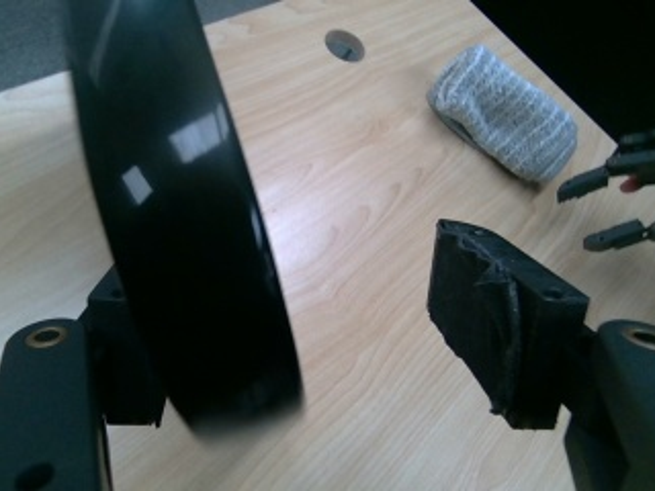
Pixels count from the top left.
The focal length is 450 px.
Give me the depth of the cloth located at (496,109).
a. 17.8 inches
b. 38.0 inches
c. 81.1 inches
a

